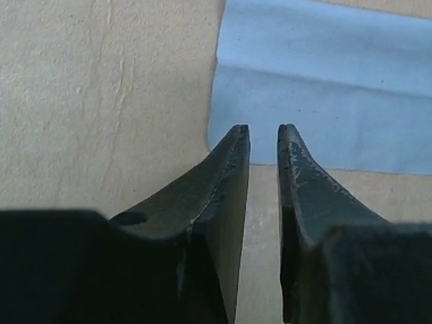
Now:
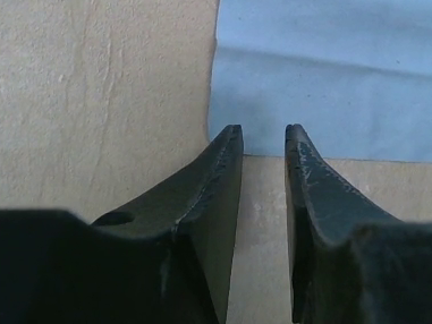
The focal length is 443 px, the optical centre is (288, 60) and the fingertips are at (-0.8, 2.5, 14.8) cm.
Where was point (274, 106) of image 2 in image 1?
[267, 119]
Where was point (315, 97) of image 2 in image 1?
[306, 112]
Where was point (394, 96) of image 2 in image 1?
[378, 112]
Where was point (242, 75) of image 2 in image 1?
[239, 90]
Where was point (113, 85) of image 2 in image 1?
[124, 97]
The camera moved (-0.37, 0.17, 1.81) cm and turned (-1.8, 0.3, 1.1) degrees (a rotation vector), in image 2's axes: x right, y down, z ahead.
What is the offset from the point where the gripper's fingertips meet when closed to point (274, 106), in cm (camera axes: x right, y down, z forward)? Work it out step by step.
Same point in image 1: (267, 119)
Lens distortion: small
With the camera's turn undone = (267, 119) rotated by (1.8, -0.3, -1.1) degrees = (266, 105)
Shift in x = 266 - 274 = -8 px, too small to triangulate
Estimated depth ≈ 16.5 cm
Right of the camera = (x - centre x) · depth / focal length = (274 - 288) · 16.5 / 443 = -0.5 cm
Down from the camera = (y - centre y) · depth / focal length = (106 - 60) · 16.5 / 443 = 1.7 cm
From the fingertips = (right, down, depth) - fingertips = (-0.5, 1.7, 16.5) - (-0.8, 2.5, 14.8) = (0.3, -0.8, 1.7) cm
Between the fingers? no
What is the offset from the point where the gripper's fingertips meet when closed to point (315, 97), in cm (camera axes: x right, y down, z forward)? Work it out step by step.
Same point in image 1: (306, 112)
Lens distortion: small
With the camera's turn undone = (306, 112) rotated by (1.8, -0.3, -1.1) degrees = (304, 98)
Shift in x = 304 - 315 = -11 px
Pixels from centre = 304 - 288 = 16 px
Depth = (focal length · move right - pixels from centre · move ahead) / shift = (443 · (-0.37) - 16 · 1.81) / (-11) = (-163.91 - 28.96) / (-11) = -192.87 / (-11) = 17.5 cm
Right of the camera = (x - centre x) · depth / focal length = (315 - 288) · 17.5 / 443 = 1.1 cm
Down from the camera = (y - centre y) · depth / focal length = (97 - 60) · 17.5 / 443 = 1.5 cm
From the fingertips = (right, down, depth) - fingertips = (1.1, 1.5, 17.5) - (-0.8, 2.5, 14.8) = (1.9, -1.0, 2.7) cm
Between the fingers? no
